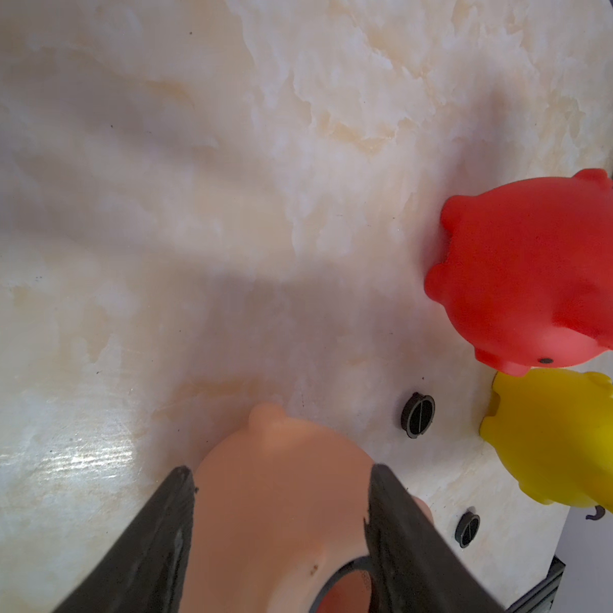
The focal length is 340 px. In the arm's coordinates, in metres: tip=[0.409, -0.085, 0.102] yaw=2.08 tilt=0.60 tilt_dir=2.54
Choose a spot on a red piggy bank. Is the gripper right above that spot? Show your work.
Red piggy bank: pixel (536, 282)
Spot straight below the gripper: (182, 369)
Offset right in the picture: about 0.177 m
Offset up in the picture: about 0.034 m
Picture right, in the arm's axes = (cos(yaw), sin(yaw)) = (cos(2.08), sin(2.08)) = (-0.487, 0.873)
Picture up, in the arm's axes = (-sin(yaw), cos(yaw)) = (-0.873, -0.487)
Move = offset right * picture right + offset up * picture up = 0.177 * (-0.487, 0.873) + 0.034 * (-0.873, -0.487) = (-0.116, 0.138) m
Target = tip + move = (0.409, -0.085) + (-0.116, 0.138) = (0.293, 0.053) m
Length of the move = sqrt((-0.116)^2 + 0.138^2) = 0.180 m
Lined up (within 0.02 m)? 0.180 >= 0.02, so no
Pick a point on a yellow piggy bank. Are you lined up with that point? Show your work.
Yellow piggy bank: pixel (560, 426)
Spot straight below the gripper: (182, 369)
Offset right in the picture: about 0.304 m
Offset up in the picture: about -0.100 m
Picture right, in the arm's axes = (cos(yaw), sin(yaw)) = (cos(2.08), sin(2.08)) = (-0.487, 0.873)
Picture up, in the arm's axes = (-sin(yaw), cos(yaw)) = (-0.873, -0.487)
Move = offset right * picture right + offset up * picture up = 0.304 * (-0.487, 0.873) + (-0.100) * (-0.873, -0.487) = (-0.061, 0.314) m
Target = tip + move = (0.409, -0.085) + (-0.061, 0.314) = (0.348, 0.229) m
Length of the move = sqrt((-0.061)^2 + 0.314^2) = 0.320 m
Lined up (within 0.02 m)? 0.320 >= 0.02, so no
